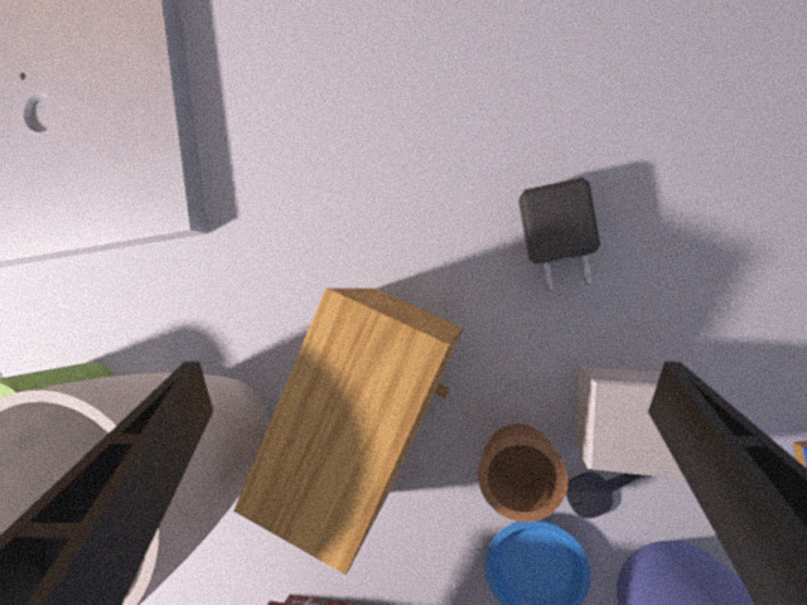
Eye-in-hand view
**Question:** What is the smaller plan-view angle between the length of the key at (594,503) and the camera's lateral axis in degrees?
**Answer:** 28

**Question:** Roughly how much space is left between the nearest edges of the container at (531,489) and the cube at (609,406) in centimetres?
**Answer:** 1

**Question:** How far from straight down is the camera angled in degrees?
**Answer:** 11

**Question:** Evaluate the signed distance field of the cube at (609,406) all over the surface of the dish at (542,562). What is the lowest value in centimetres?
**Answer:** 4

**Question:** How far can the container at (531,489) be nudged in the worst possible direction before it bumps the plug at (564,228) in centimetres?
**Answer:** 7

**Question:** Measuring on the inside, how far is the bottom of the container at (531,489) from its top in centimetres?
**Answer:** 3

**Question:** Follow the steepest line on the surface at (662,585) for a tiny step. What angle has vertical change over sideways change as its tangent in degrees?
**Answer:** 81

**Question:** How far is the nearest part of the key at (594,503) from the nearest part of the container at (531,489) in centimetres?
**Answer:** 1

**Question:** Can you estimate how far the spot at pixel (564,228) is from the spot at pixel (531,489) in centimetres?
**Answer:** 14

